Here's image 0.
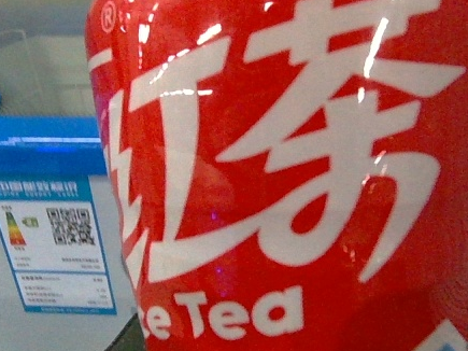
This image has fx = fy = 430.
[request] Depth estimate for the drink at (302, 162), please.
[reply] 2.2 inches
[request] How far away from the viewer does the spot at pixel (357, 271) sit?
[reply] 2.3 inches
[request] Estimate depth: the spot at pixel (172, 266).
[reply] 2.5 inches
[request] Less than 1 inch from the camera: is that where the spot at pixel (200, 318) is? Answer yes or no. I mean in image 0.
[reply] no
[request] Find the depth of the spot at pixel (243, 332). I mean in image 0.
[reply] 2.4 inches
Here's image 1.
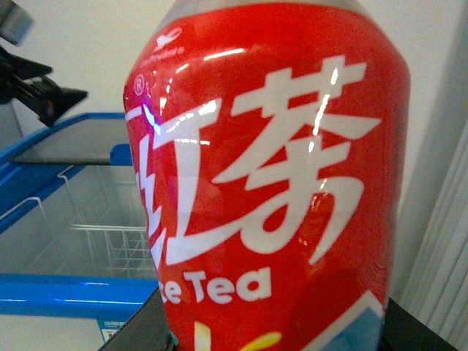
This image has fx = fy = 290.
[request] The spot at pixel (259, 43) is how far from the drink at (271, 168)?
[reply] 1.0 inches
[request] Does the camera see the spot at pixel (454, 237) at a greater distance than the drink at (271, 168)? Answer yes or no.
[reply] yes
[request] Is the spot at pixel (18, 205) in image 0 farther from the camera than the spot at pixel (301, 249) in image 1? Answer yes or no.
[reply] yes
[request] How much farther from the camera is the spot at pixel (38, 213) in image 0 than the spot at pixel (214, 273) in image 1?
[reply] 6.7 inches
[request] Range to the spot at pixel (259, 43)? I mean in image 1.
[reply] 2.2 inches
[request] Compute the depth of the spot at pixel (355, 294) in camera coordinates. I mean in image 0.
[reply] 2.4 inches
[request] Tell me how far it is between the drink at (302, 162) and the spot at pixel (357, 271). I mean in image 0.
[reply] 0.7 inches
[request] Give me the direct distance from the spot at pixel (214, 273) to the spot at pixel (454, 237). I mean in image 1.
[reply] 26.8 inches
